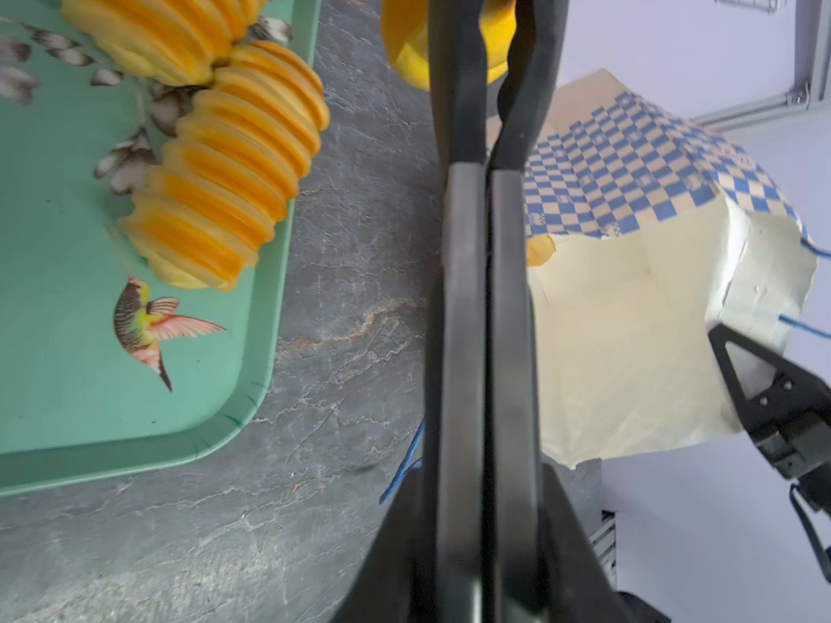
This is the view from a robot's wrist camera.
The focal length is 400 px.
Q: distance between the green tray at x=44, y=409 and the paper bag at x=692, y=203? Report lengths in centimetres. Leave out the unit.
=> 35.3
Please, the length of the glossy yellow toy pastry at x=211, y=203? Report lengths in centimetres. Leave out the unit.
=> 14.3
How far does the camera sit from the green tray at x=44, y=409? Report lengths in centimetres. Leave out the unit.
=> 17.8
